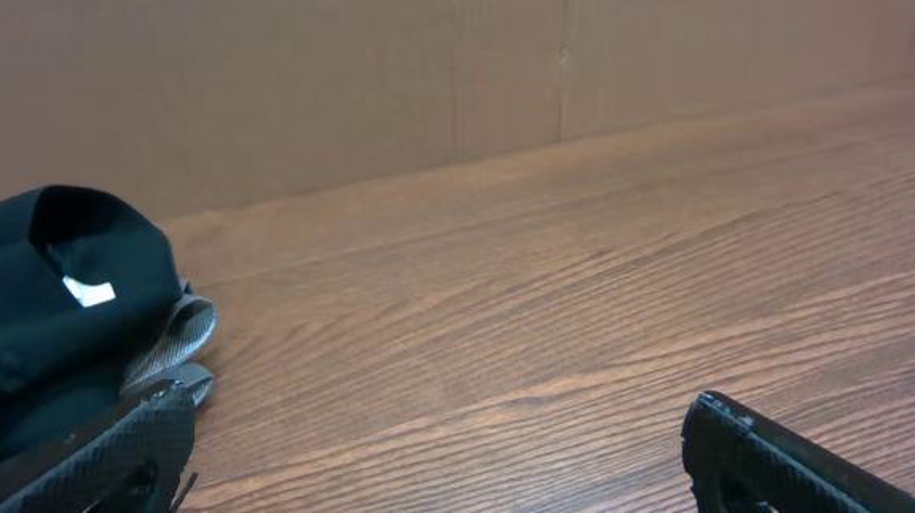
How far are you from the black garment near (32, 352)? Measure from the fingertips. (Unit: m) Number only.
0.216
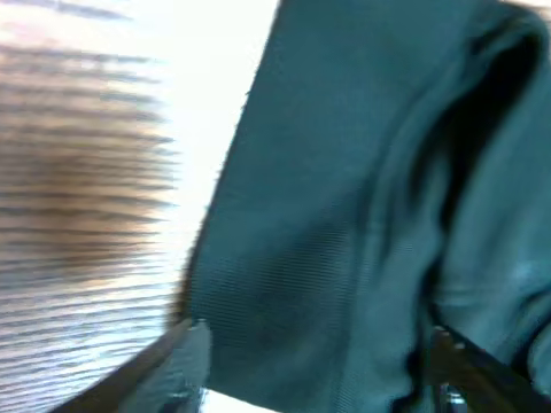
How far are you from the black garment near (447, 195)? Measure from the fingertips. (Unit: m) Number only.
0.076
